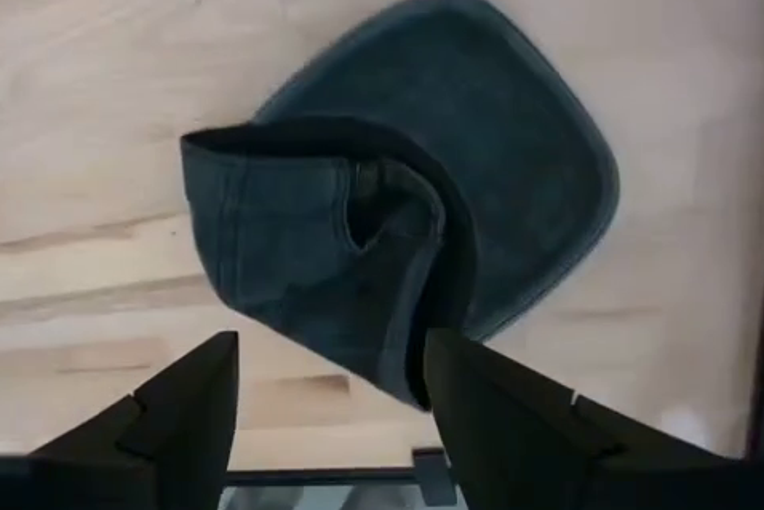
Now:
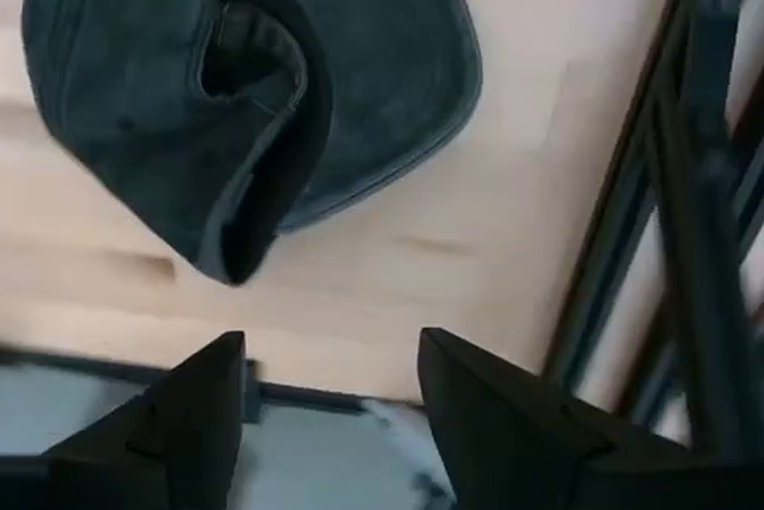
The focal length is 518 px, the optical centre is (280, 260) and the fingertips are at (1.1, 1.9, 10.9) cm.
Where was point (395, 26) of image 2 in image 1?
[515, 138]
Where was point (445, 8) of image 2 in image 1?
[560, 110]
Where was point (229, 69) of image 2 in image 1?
[368, 213]
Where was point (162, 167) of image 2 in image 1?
[325, 307]
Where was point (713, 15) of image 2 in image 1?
out of view
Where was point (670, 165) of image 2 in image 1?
out of view
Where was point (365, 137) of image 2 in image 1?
[516, 247]
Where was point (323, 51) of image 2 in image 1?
[451, 180]
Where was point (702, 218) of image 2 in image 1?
out of view
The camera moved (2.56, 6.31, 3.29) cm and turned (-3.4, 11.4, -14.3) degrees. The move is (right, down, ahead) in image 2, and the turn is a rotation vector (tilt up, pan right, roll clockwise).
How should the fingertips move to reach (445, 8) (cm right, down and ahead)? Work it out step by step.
Same point in image 1: (560, 110)
Lens distortion: small
Corrected for the turn = (560, 110) rotated by (3.4, -11.4, 14.3) degrees = (471, 148)
Shift in y = 148 − 8 = 140 px
Pixels from centre = 148 − 260 = -112 px
Depth = (focal length × move down − pixels from centre × move ahead) / shift = (518 × 6.31 − (-112) × 3.29) / 140 = (3268.58 − (-368.48)) / 140 = 3637.06 / 140 = 26.0 cm
Right of the camera ≈ 8.4 cm
Down from the camera ≈ -12.8 cm
Offset = (right, down, depth) − fingertips = (8.4, -12.8, 26.0) − (1.1, 1.9, 10.9) = (7.3, -14.7, 15.1) cm
Is that point where the fingertips would close? no
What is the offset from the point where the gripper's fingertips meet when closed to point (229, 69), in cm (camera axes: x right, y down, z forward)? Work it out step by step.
Same point in image 1: (368, 213)
Lens distortion: small
Corrected for the turn = (368, 213) rotated by (3.4, -11.4, 14.3) degrees = (278, 193)
Shift in y = 193 − 69 = 124 px
Pixels from centre = 193 − 260 = -67 px
Depth = (focal length × move down − pixels from centre × move ahead) / shift = (518 × 6.31 − (-67) × 3.29) / 124 = (3268.58 − (-220.43)) / 124 = 3489.01 / 124 = 28.1 cm
Right of the camera = (x − centre x) × depth / focal length = (229 − 280) × 28.1 / 518 = -2.8 cm
Down from the camera = (y − centre y) × depth / focal length = (69 − 260) × 28.1 / 518 = -10.4 cm
Offset = (right, down, depth) − fingertips = (-2.8, -10.4, 28.1) − (1.1, 1.9, 10.9) = (-3.9, -12.3, 17.2) cm
Is that point where the fingertips would close? no
